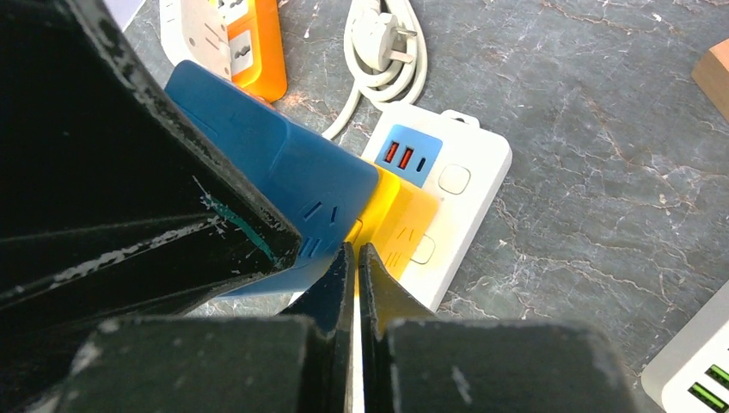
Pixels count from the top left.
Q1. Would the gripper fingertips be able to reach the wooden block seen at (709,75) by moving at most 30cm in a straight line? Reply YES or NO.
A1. YES.

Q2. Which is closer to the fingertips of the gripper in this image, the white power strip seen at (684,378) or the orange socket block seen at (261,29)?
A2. white power strip

